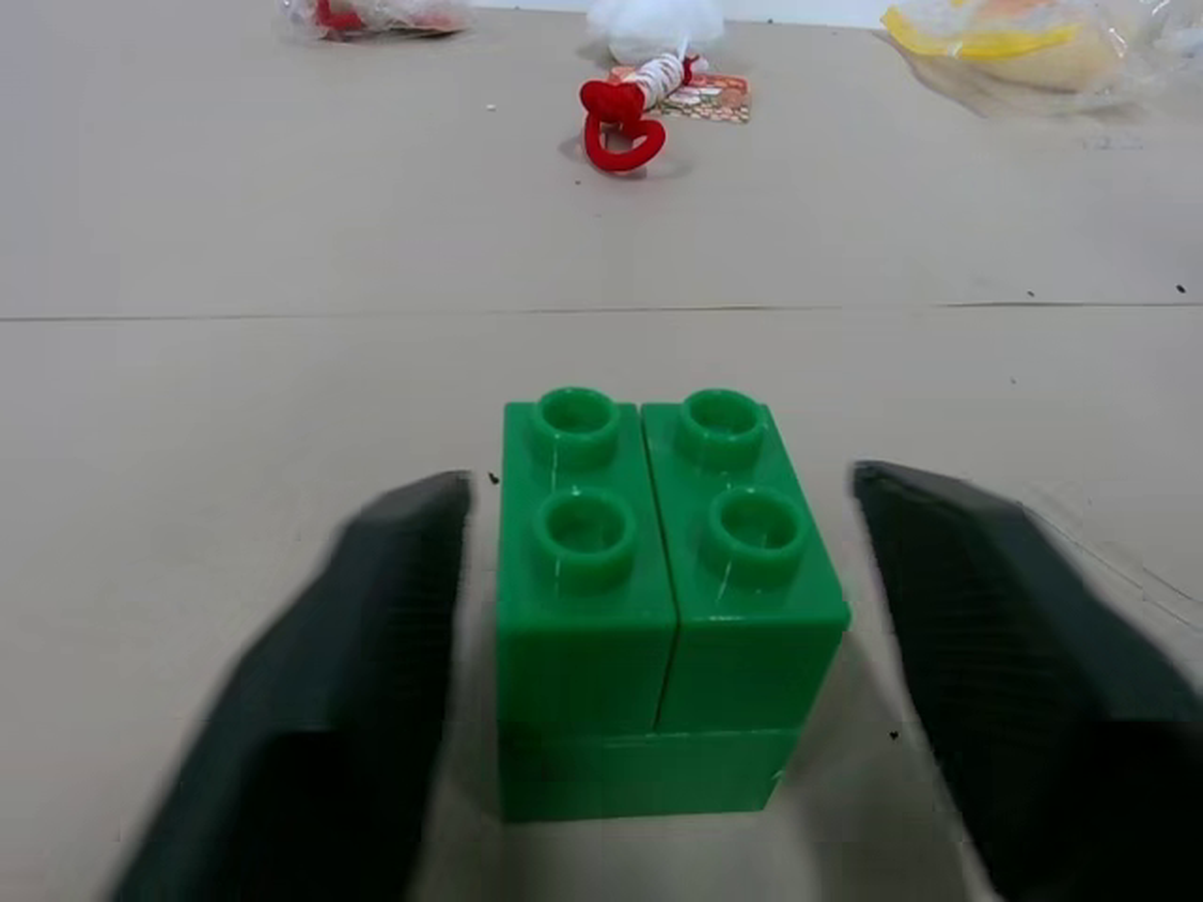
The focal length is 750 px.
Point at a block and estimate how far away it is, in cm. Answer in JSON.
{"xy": [762, 609], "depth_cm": 7.2}
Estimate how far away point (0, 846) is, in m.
0.082
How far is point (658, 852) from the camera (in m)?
0.089
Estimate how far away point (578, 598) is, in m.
0.072
